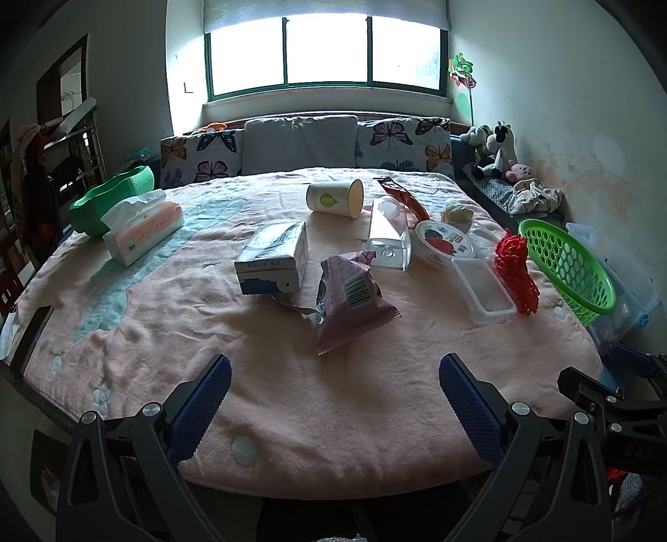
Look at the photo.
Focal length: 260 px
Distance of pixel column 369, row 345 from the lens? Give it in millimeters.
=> ~234 mm
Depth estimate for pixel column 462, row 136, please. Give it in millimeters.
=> ~1233 mm
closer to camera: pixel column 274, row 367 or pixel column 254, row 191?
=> Pixel column 274, row 367
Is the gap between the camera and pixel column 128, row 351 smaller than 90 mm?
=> No
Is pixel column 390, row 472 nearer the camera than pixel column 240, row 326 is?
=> Yes
